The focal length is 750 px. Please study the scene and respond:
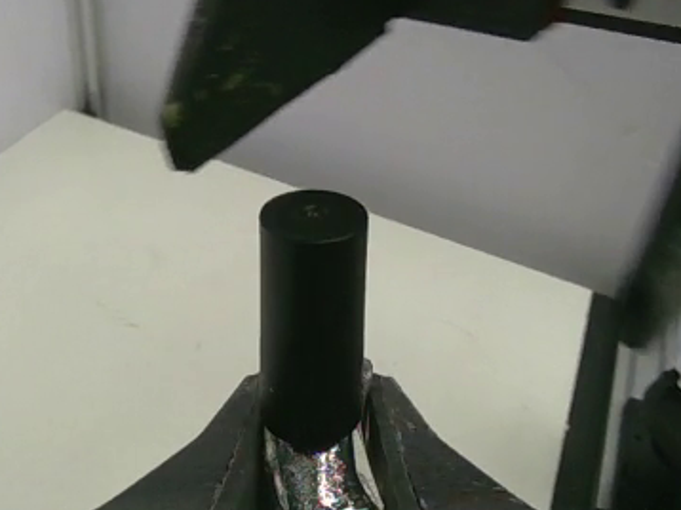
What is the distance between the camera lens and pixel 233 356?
2.273 ft

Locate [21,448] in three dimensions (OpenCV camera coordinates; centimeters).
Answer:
(-25.6, 15.5, 58.5)

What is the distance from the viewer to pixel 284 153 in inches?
37.47

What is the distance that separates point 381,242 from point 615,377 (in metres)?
0.289

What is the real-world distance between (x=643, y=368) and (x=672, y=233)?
734mm

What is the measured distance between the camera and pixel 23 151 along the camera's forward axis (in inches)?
34.78

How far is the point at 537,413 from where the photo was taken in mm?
696

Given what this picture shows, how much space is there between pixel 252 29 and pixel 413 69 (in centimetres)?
71.5

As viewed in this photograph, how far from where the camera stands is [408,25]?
2.645 feet

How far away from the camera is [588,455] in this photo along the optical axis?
67.0 cm

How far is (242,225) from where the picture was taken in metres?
0.841

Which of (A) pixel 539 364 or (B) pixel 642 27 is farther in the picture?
(A) pixel 539 364

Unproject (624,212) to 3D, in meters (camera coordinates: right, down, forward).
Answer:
(0.318, -0.047, 0.842)

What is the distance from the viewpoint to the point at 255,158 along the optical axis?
97.2 centimetres

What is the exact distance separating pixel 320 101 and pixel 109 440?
47.1 centimetres

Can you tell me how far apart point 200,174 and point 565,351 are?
1.525ft

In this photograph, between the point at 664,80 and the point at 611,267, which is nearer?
the point at 664,80

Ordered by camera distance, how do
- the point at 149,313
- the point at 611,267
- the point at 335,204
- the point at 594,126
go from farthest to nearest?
the point at 611,267
the point at 594,126
the point at 149,313
the point at 335,204

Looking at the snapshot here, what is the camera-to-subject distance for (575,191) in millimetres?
847

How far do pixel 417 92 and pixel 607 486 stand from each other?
0.459 m

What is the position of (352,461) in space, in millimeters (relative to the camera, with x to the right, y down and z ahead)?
(2, 34, 122)

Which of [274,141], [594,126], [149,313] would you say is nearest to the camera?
[149,313]
